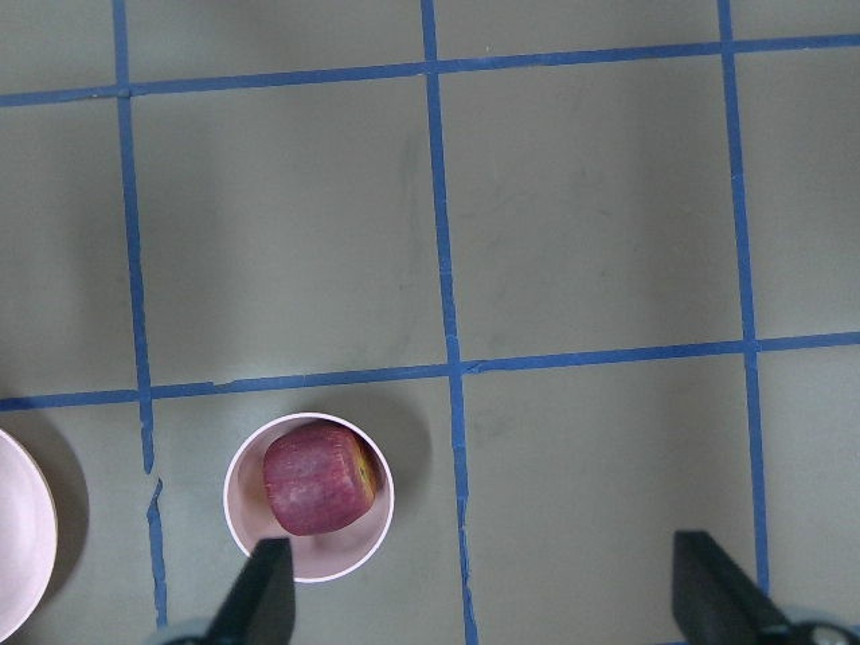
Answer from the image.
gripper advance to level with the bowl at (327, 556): 11.2 inches
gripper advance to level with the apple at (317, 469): 10.2 inches
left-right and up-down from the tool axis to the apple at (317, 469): Left by 3.7 inches / down by 2.7 inches
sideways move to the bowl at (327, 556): Left by 3.6 inches
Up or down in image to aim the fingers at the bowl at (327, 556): Down
